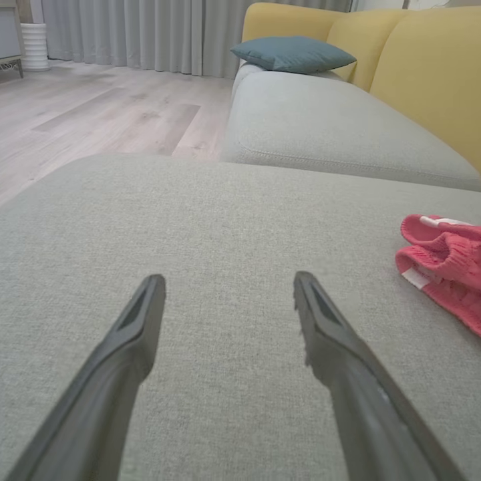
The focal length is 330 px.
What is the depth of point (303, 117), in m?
0.773
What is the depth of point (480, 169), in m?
0.737
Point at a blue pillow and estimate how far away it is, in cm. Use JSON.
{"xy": [282, 54], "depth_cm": 153.1}
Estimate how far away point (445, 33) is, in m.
0.951
